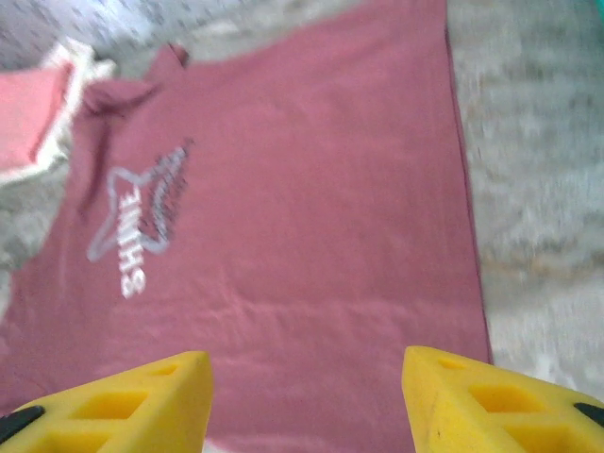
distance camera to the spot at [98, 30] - 61.9 centimeters.
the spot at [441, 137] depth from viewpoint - 30.9 centimeters.
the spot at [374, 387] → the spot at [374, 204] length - 14.4 centimeters.
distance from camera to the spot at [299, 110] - 39.5 centimeters.
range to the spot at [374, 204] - 31.5 centimeters.
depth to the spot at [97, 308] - 42.0 centimeters.
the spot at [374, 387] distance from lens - 26.0 centimeters.
